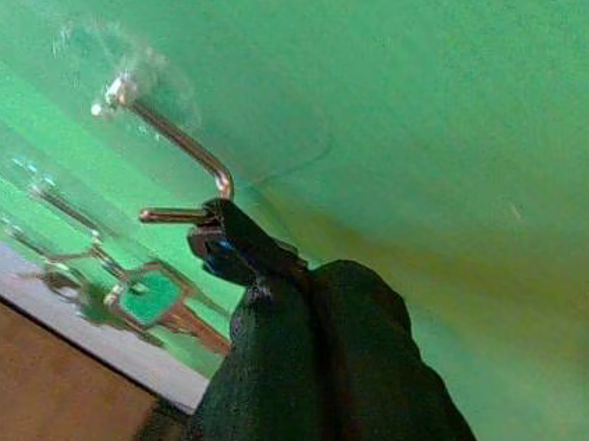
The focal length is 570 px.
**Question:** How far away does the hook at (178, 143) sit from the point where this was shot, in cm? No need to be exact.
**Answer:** It's about 10 centimeters away.

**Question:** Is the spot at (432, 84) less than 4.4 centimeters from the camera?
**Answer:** Nope

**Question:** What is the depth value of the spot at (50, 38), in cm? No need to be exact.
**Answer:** 9 centimeters.

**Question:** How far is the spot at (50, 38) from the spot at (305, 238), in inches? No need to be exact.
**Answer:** roughly 2 inches

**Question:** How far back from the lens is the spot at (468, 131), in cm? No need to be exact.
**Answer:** It's roughly 7 centimeters from the lens.

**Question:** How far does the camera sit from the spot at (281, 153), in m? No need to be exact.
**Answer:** About 0.09 meters.

